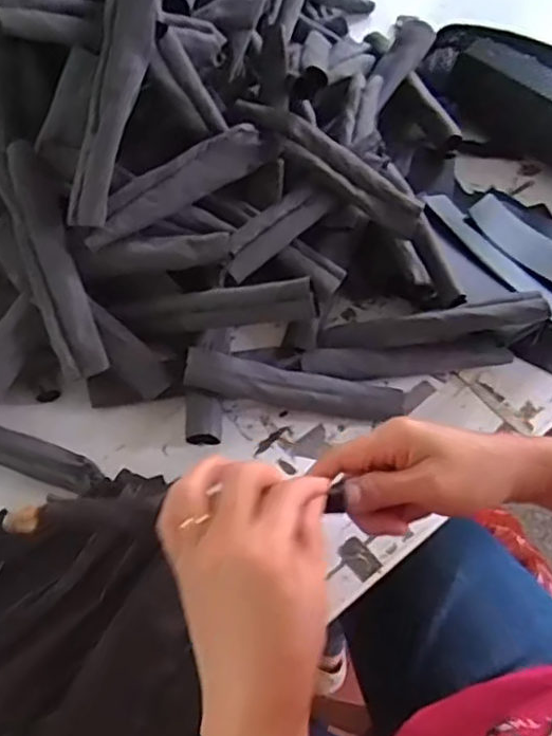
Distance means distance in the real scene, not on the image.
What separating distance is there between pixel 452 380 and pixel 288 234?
0.199 m

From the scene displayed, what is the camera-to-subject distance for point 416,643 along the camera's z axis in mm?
558

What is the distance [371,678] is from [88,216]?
47.2 cm

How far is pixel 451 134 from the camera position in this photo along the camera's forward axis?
686mm

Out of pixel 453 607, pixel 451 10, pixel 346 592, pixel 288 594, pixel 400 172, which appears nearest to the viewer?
pixel 288 594

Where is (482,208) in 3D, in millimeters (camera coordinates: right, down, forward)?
(205, -158, 681)

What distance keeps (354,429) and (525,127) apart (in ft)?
1.391

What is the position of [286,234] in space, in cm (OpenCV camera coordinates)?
(0.8, -11.5, 57.9)

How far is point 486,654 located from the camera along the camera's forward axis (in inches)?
21.90

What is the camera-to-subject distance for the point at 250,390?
0.557m

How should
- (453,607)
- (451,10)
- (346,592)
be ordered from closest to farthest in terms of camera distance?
(346,592), (453,607), (451,10)

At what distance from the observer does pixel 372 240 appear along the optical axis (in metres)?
0.595

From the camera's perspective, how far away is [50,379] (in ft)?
1.843

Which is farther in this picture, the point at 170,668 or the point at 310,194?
the point at 310,194

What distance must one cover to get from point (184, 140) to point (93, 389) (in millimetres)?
226

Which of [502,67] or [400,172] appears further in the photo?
[502,67]

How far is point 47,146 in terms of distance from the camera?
520 millimetres

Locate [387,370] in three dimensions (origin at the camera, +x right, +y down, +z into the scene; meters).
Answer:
(0.098, 0.003, 0.595)

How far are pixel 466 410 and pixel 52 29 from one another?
449mm

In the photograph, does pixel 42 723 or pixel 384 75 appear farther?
pixel 384 75

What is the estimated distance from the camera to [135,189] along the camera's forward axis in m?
0.534

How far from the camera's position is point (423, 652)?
1.827 feet

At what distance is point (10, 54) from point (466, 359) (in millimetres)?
447
